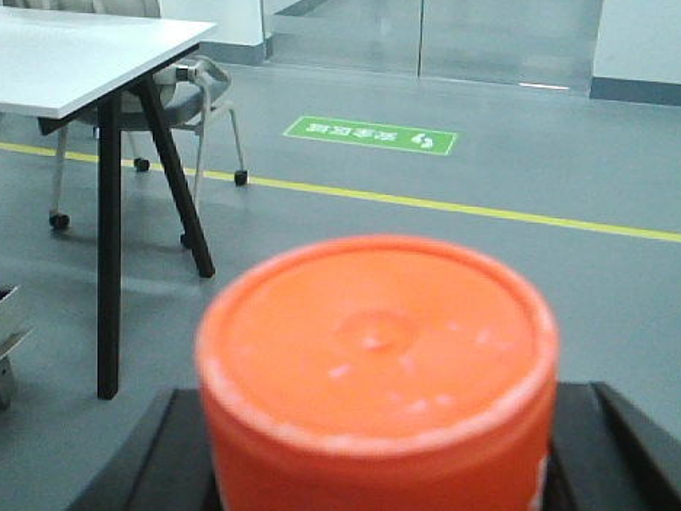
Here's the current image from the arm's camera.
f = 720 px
Looking through the camera, the orange capacitor seen at (377,376) is about 79 millimetres away.
Ranking point (489,353) and the table seen at (40,58) by depth, the farther comes out as the table seen at (40,58).
In this image, the depth of point (544,484) is roughly 108 millimetres.
